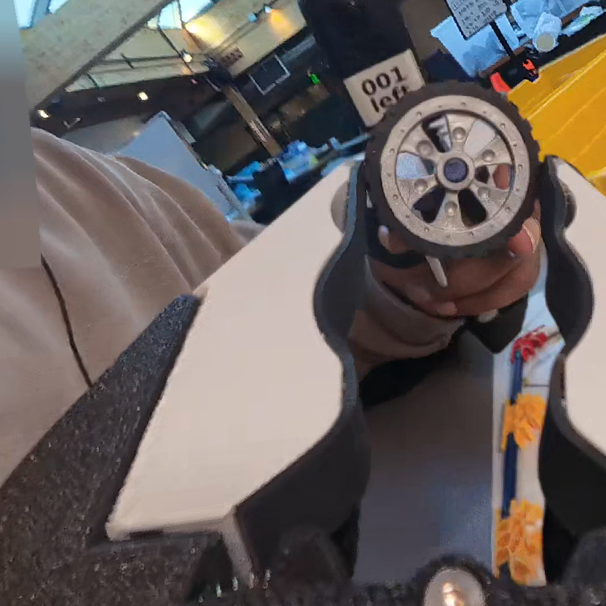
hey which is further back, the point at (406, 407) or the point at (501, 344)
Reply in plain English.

The more distant is the point at (406, 407).

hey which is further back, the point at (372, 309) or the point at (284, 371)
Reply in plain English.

The more distant is the point at (372, 309).

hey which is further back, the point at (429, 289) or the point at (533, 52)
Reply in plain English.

The more distant is the point at (533, 52).

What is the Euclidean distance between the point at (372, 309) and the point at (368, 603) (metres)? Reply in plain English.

Somewhere around 0.306 m.

